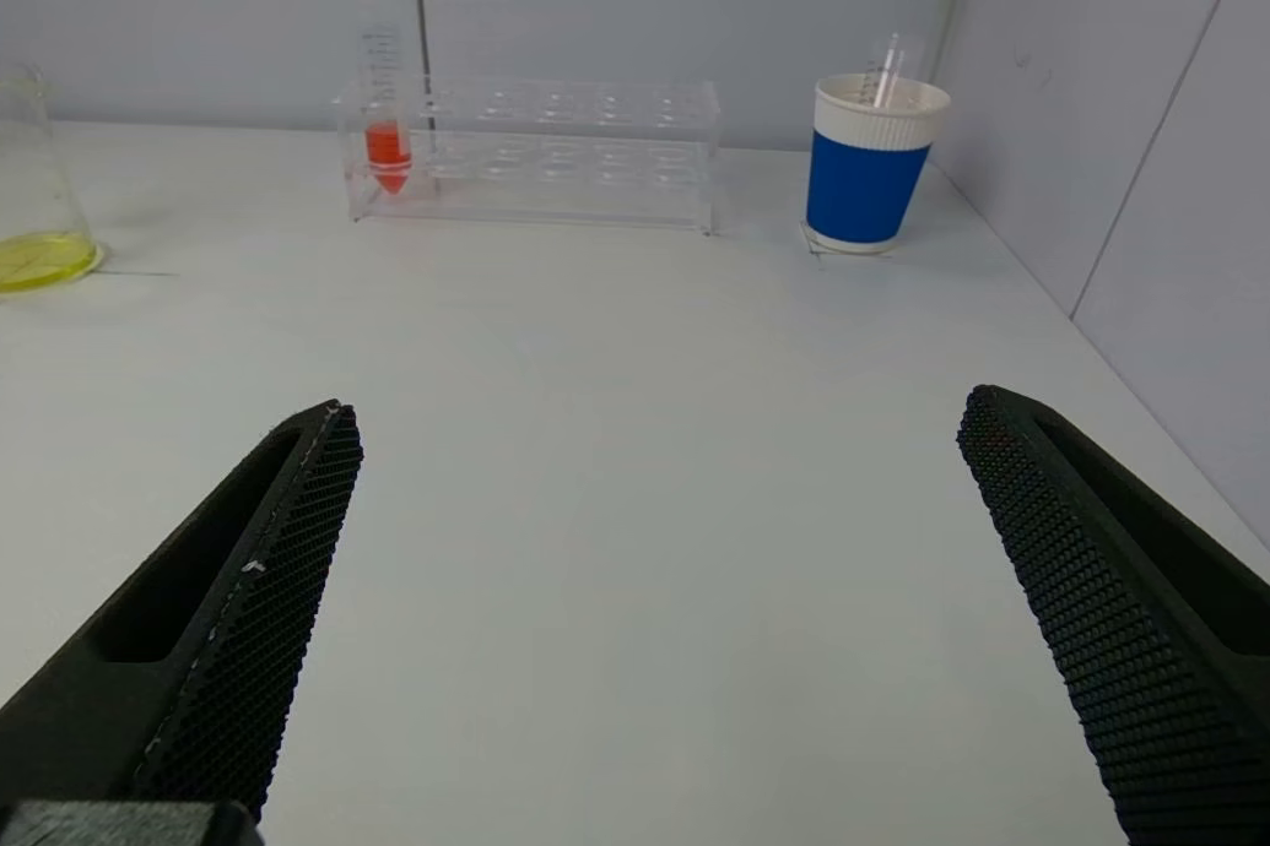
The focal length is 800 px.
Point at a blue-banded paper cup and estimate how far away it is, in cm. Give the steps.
Pixel: (873, 139)
Opposite edges: (869, 252), (881, 107)
Span in the image = sqrt((881 - 869)**2 + (252 - 107)**2) = 145 px
Real span ~ 8.9 cm
Distance = focal length * real span / span in the image = 800 * 8.9 / 145 = 49.1 cm
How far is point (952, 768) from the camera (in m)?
0.231
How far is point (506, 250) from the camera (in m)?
0.488
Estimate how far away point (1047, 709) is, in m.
0.247
